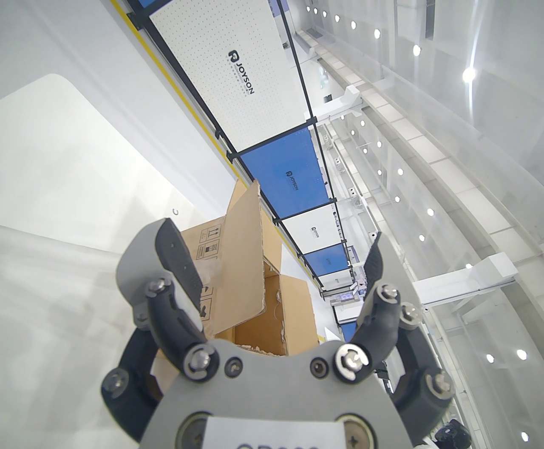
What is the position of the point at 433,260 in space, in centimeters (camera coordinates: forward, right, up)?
(612.9, 487.6, -108.9)

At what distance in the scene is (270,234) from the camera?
623mm

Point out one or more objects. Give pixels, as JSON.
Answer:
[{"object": "box", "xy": [250, 254]}]

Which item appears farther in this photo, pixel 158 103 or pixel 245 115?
pixel 245 115

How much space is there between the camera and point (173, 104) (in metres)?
1.822

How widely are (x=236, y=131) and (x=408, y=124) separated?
19.462ft

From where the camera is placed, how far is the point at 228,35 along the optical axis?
1747 millimetres

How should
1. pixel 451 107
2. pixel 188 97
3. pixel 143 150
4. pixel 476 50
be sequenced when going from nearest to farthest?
pixel 143 150 → pixel 188 97 → pixel 476 50 → pixel 451 107

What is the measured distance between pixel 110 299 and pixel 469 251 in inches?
270.48

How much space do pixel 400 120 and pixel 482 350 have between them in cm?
698.0

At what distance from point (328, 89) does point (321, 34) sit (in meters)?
2.815

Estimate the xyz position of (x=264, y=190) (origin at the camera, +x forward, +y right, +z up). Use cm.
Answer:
(324.2, -18.6, 54.9)

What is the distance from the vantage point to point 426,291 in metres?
4.632

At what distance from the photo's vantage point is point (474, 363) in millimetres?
5101

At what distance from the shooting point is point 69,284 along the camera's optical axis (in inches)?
10.61

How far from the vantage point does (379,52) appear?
590.5cm

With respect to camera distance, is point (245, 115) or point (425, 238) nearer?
point (245, 115)

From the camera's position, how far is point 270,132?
253.7 cm
